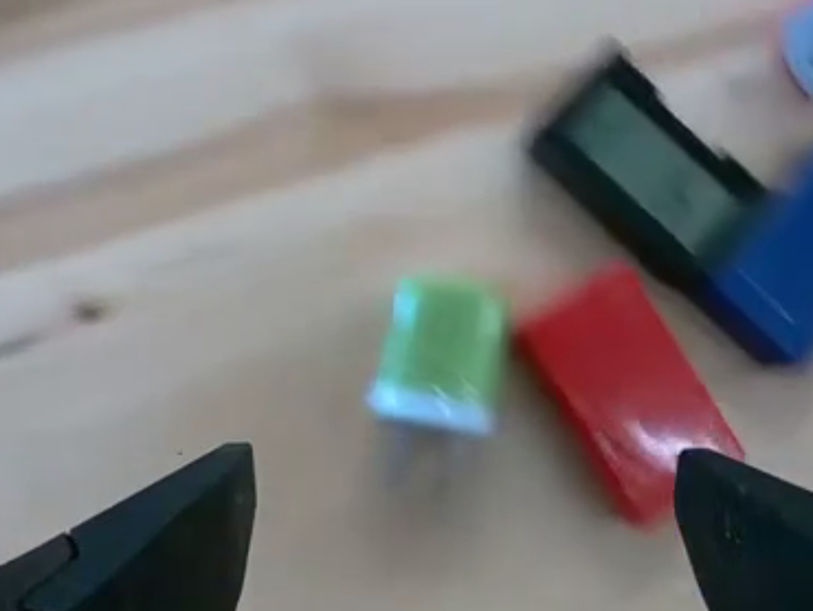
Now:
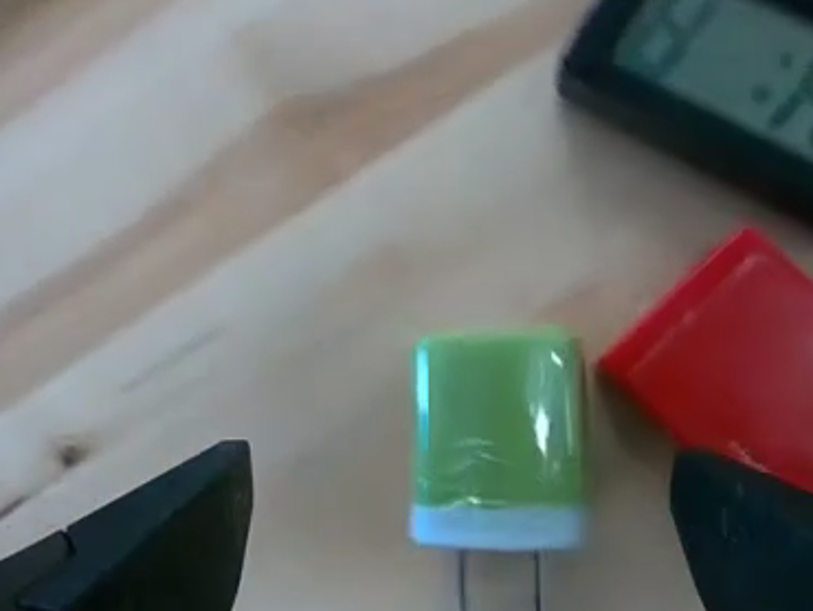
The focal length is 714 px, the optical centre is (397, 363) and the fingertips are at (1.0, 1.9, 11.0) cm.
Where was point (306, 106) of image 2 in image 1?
[341, 98]
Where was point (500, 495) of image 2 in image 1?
[449, 393]
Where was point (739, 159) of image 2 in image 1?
[630, 224]
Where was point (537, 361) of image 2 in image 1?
[485, 312]
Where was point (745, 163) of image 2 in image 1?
[633, 227]
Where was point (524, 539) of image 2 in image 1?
[462, 425]
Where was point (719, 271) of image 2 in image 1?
[603, 289]
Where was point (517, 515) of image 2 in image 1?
[458, 408]
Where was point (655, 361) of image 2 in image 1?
[553, 336]
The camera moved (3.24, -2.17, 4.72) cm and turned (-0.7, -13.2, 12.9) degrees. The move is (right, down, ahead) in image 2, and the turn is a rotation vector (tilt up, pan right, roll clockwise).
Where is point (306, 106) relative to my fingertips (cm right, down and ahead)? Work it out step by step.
In image 1: (341, 98)
Lens distortion: small
With the camera's turn undone = (341, 98) rotated by (0.7, 13.2, -12.9) degrees = (446, 89)
Disparity in x = 446 − 306 = 140 px
Pixels from centre = 446 − 397 = 49 px
Depth = (focal length × move right − pixels from centre × move ahead) ÷ disparity = (714 × 3.24 − 49 × 4.72) ÷ 140 = (2313.36 − 231.28) ÷ 140 = 2082.08 ÷ 140 = 14.9 cm
Right of the camera = (x − centre x) × depth ÷ focal length = (306 − 397) × 14.9 ÷ 714 = -1.9 cm
Down from the camera = (y − centre y) × depth ÷ focal length = (106 − 363) × 14.9 ÷ 714 = -5.4 cm
From the fingertips = (right, down, depth) − fingertips = (-1.9, -5.4, 14.9) − (1.0, 1.9, 11.0) = (-2.9, -7.3, 3.9) cm
If I closed now, would that point be between the fingertips? no
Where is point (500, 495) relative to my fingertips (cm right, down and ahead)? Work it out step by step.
In image 1: (449, 393)
Lens distortion: small
With the camera's turn undone = (449, 393) rotated by (0.7, 13.2, -12.9) degrees = (624, 353)
Disparity in y = 353 − 495 = -142 px
Pixels from centre = 353 − 363 = -10 px
Depth = (focal length × move down − pixels from centre × move ahead) ÷ disparity = (714 × (-2.17) − (-10) × 4.72) ÷ (-142) = (-1549.38 − (-47.2)) ÷ (-142) = -1502.18 ÷ (-142) = 10.6 cm
Right of the camera = (x − centre x) × depth ÷ focal length = (500 − 397) × 10.6 ÷ 714 = 1.5 cm
Down from the camera = (y − centre y) × depth ÷ focal length = (495 − 363) × 10.6 ÷ 714 = 2.0 cm
From the fingertips = (right, down, depth) − fingertips = (1.5, 2.0, 10.6) − (1.0, 1.9, 11.0) = (0.5, 0.1, -0.4) cm
If I closed now, would that point be between the fingertips? yes
